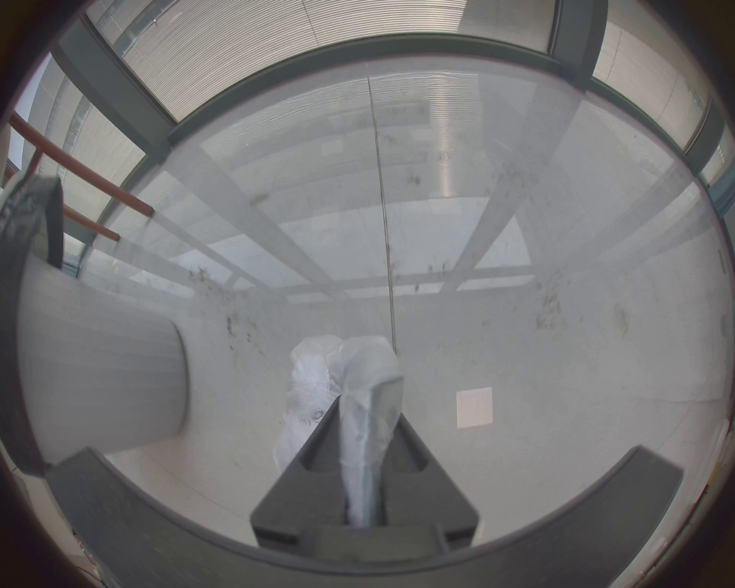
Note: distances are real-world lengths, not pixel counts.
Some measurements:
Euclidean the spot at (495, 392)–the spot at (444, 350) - 0.059 metres
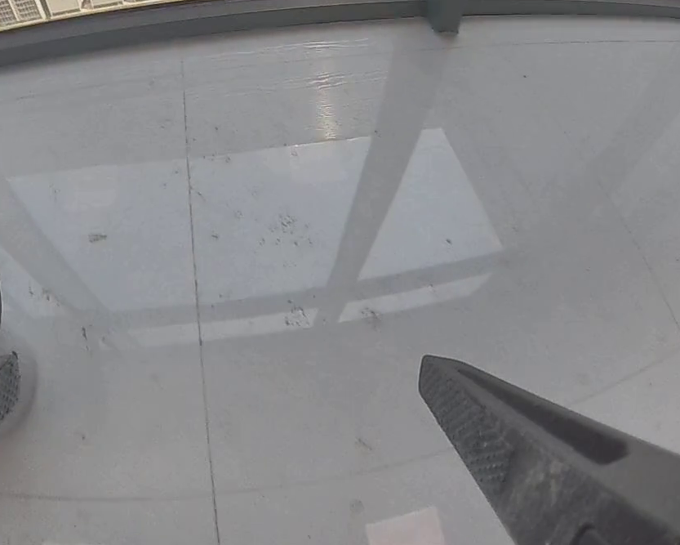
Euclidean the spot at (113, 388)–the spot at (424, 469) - 0.420 metres
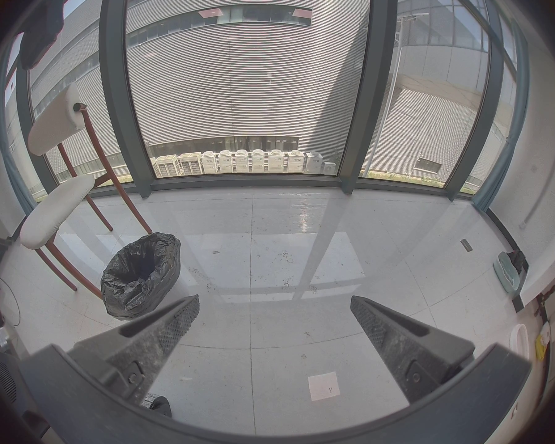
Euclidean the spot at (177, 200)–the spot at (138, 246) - 0.674 metres
